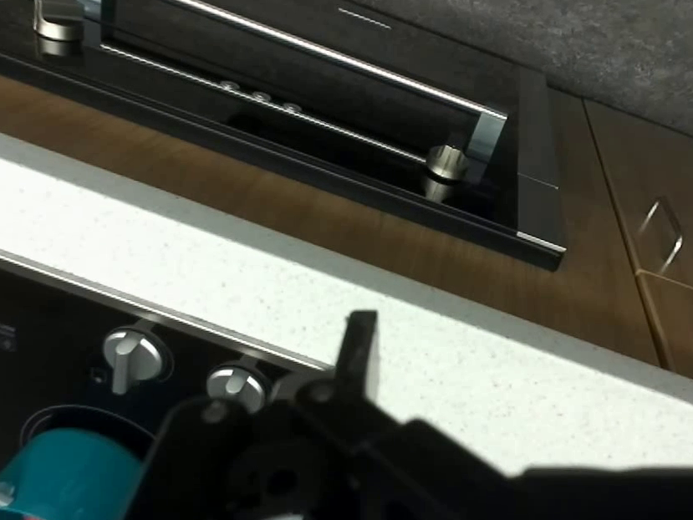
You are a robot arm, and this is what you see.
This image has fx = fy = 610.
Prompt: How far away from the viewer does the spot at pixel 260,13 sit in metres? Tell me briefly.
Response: Its depth is about 0.823 m.

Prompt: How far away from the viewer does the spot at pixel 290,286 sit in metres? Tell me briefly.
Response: Its depth is about 0.398 m.

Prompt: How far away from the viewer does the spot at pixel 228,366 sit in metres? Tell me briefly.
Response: Its depth is about 0.438 m.

